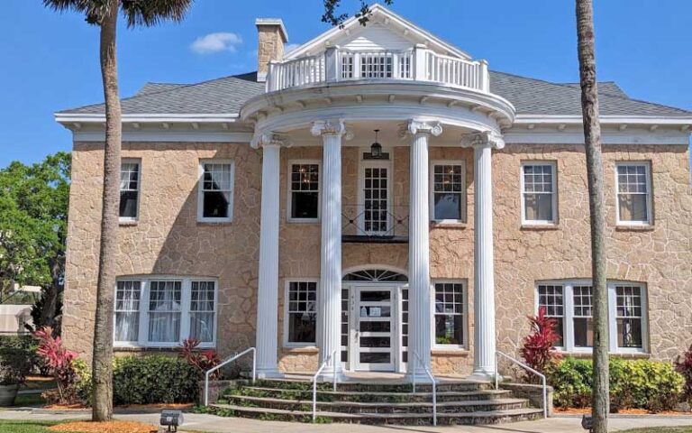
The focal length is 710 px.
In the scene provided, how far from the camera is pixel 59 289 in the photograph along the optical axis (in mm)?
33469

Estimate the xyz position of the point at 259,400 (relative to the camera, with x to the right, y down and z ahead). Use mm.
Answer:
(-1946, 4104, 15781)

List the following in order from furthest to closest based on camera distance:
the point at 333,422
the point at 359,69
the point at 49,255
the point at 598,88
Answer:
the point at 49,255 → the point at 598,88 → the point at 359,69 → the point at 333,422

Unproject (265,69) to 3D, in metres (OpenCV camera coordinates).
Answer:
(-2.71, -4.92, 23.67)

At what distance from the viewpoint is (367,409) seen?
49.4ft

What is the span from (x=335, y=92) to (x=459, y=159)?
4869 millimetres

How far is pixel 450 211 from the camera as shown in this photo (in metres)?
20.0

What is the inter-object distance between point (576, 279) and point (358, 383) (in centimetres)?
726

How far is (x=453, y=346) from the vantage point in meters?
19.3

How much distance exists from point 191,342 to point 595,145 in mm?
11382

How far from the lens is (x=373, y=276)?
65.2 feet

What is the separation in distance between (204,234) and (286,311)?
316cm

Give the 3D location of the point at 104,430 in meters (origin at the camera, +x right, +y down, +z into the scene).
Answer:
(-4.28, 3.79, 12.48)

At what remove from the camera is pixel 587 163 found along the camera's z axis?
1210 cm

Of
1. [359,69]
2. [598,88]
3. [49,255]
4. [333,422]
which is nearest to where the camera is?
[333,422]

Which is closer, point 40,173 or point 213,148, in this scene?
point 213,148

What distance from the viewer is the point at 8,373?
1906cm

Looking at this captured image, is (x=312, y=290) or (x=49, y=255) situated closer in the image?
(x=312, y=290)

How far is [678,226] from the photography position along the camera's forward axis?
19.4 m

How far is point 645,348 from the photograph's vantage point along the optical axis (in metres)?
19.0

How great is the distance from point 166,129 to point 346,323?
755cm

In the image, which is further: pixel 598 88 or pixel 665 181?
pixel 598 88

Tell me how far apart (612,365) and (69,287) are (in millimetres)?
14599
